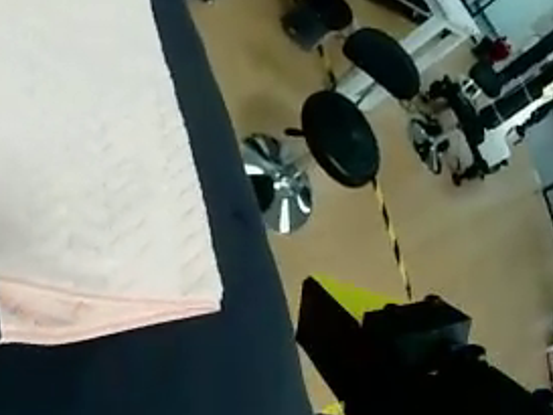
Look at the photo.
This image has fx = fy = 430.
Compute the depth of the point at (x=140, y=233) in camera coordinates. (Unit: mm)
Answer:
~293 millimeters
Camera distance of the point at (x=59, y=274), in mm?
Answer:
~247 millimeters
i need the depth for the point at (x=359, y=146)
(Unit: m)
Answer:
~1.265 meters
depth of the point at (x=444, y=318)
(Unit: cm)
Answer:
~8.4 centimeters
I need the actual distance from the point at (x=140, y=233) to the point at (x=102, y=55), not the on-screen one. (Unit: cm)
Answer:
~15.6 centimeters
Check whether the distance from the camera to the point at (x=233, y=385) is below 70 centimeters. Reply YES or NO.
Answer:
YES
